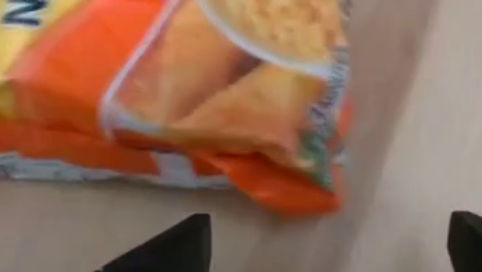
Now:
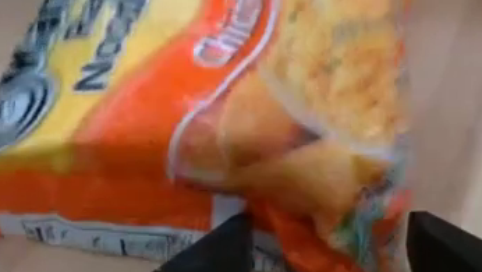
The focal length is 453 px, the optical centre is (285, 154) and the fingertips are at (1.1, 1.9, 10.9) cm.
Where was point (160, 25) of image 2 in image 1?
out of view
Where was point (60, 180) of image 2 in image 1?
[10, 120]
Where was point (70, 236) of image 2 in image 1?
[31, 172]
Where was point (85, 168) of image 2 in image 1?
[32, 108]
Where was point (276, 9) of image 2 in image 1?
out of view
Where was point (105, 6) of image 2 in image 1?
out of view
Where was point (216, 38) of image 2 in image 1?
out of view
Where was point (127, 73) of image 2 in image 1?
[60, 7]
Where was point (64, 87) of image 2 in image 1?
out of view
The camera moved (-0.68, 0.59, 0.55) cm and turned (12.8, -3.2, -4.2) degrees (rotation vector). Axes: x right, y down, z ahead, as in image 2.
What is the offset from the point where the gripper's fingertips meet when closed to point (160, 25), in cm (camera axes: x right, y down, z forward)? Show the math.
Same point in image 1: out of view, so can't triangulate
Depth ≈ 11.4 cm
Right of the camera = (x − centre x) × depth ÷ focal length = (160 − 285) × 11.4 ÷ 453 = -3.1 cm
Down from the camera = (y − centre y) × depth ÷ focal length = (25 − 154) × 11.4 ÷ 453 = -3.2 cm
Offset = (right, down, depth) − fingertips = (-3.1, -3.2, 11.4) − (1.1, 1.9, 10.9) = (-4.2, -5.1, 0.5) cm
Would closing now pinch that exact spot? no
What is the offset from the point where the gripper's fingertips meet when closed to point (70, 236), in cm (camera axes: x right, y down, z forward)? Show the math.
Same point in image 1: (31, 172)
Lens distortion: small
Corrected for the turn = (31, 172) rotated by (-12.8, 3.2, 4.2) degrees = (52, 256)
Shift in y = 256 − 236 = 20 px
Pixels from centre = 256 − 154 = 102 px
Depth = (focal length × move down − pixels from centre × move ahead) ÷ shift = (453 × 0.59 − 102 × 0.55) ÷ 20 = (267.27 − 56.1) ÷ 20 = 211.17 ÷ 20 = 10.6 cm
Right of the camera = (x − centre x) × depth ÷ focal length = (70 − 285) × 10.6 ÷ 453 = -5.0 cm
Down from the camera = (y − centre y) × depth ÷ focal length = (236 − 154) × 10.6 ÷ 453 = 1.9 cm
Offset = (right, down, depth) − fingertips = (-5.0, 1.9, 10.6) − (1.1, 1.9, 10.9) = (-6.1, 0.0, -0.3) cm
Would closing now pinch that exact spot? no
